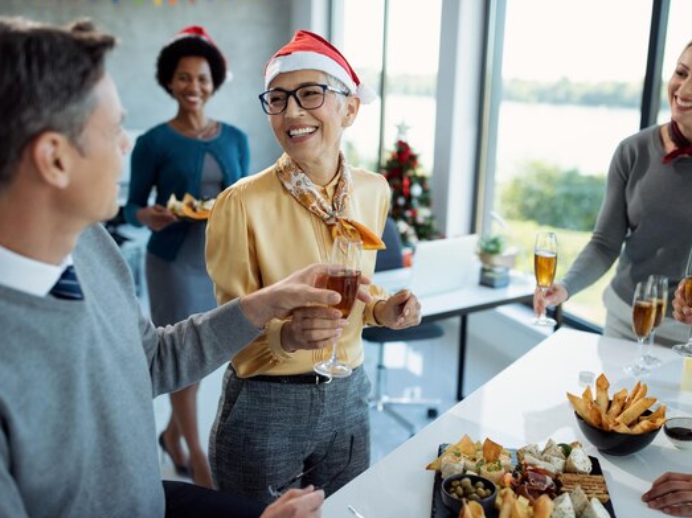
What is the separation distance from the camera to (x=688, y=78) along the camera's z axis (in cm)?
226

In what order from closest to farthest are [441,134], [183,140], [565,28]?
1. [183,140]
2. [565,28]
3. [441,134]

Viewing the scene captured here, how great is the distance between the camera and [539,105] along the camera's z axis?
426cm

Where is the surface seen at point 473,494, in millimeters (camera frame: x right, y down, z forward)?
(228, 424, 1267)

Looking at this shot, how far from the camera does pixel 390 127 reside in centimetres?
581

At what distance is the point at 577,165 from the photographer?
3.99 meters

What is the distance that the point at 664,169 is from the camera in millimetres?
2393

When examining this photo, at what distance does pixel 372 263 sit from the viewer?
1.88 m

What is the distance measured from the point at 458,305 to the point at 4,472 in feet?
7.74

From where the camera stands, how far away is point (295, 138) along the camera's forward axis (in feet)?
5.55

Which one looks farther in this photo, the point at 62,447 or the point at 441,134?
the point at 441,134

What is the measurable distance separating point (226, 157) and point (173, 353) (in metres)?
1.84

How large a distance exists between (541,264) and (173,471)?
6.18 ft

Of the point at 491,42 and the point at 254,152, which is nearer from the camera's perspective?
the point at 491,42

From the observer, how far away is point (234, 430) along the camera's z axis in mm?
1716

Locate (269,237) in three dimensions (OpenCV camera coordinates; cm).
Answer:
(-18, -5, 167)

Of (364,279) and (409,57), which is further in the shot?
(409,57)

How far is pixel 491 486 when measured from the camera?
4.28 ft

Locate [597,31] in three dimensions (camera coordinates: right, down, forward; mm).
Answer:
(1337, -1213, 3761)

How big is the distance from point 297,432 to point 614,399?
75 cm

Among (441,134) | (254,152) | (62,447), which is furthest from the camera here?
(254,152)

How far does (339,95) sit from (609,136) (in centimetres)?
247

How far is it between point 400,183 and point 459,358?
4.34ft
